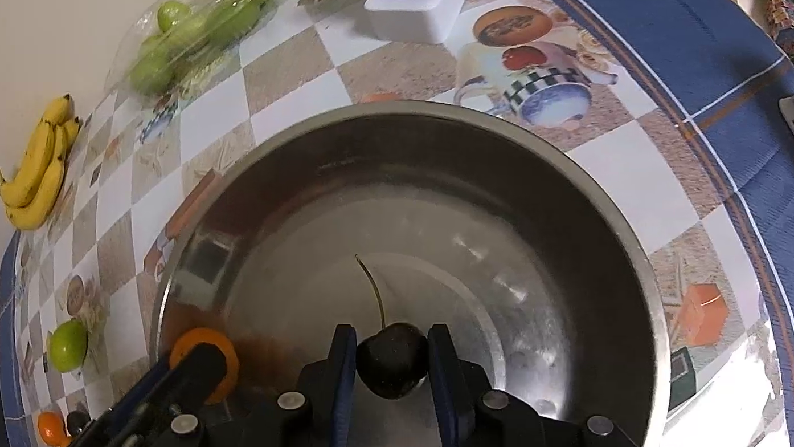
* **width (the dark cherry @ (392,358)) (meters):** 0.03
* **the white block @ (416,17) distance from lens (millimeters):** 168
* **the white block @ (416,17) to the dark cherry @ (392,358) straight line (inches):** 7
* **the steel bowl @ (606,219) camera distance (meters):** 0.11
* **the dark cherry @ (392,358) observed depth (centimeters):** 12
